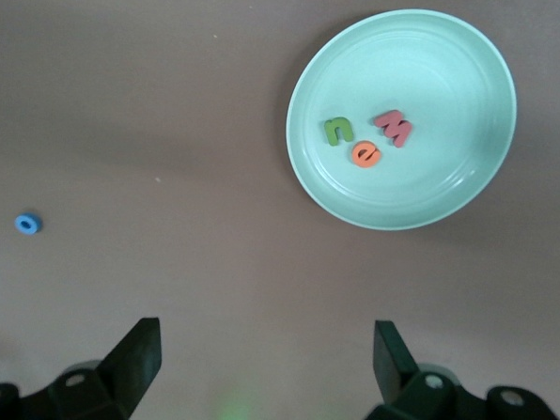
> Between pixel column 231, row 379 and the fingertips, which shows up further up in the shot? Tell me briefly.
The fingertips are further up in the shot.
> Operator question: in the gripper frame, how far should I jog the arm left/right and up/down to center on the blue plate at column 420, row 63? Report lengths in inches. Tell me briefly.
Go 4.8 inches right and 6.1 inches up.
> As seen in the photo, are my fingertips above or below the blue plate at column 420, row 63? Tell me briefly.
In the photo, the fingertips are below the blue plate at column 420, row 63.
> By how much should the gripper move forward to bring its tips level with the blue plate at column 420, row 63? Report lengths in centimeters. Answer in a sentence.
The forward offset of the blue plate at column 420, row 63 from the gripper's fingertips along the gripper's axis is 16.7 centimeters.
